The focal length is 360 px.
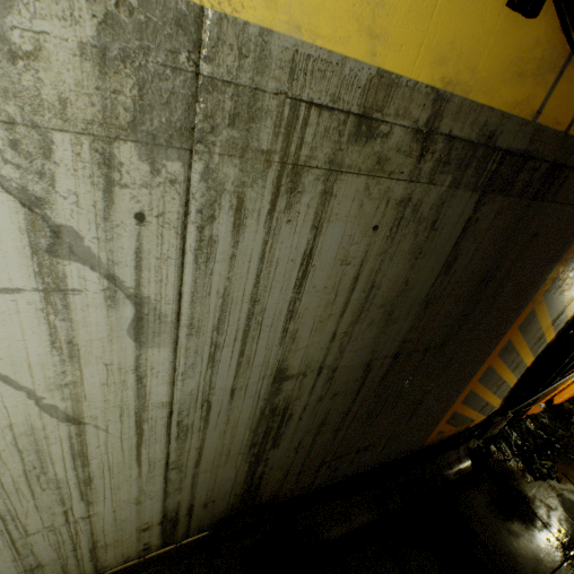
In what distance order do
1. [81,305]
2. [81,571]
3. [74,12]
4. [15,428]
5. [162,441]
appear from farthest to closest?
[81,571] → [162,441] → [15,428] → [81,305] → [74,12]

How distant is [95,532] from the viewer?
2919mm

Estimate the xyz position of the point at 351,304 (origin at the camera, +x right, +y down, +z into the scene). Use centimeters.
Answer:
(48, 14, 264)

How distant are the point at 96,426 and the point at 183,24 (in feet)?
7.09

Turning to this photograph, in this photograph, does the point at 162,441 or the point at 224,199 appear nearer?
the point at 224,199

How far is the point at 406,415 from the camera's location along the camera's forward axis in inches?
173

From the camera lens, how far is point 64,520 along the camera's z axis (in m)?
2.65

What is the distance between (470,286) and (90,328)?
300 cm

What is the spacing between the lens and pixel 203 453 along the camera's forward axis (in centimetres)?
293

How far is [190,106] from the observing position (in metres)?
1.50

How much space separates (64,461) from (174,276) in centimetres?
150

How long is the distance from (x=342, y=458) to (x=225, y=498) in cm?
151

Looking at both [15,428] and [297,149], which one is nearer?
[297,149]

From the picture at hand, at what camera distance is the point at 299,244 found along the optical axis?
2122mm

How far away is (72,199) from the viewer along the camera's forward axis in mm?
1512

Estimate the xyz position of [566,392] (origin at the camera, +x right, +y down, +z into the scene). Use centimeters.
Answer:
(692, 262, 839)

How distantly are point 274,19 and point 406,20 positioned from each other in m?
0.63

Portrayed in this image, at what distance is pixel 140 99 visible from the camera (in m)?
1.42

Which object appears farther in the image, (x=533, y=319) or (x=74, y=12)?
(x=533, y=319)

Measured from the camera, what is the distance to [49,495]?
2.43 metres

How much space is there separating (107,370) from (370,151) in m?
1.87

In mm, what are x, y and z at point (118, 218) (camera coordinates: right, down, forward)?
(-720, -285, 1623)

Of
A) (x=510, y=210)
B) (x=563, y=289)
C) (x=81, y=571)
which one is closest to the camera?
(x=510, y=210)
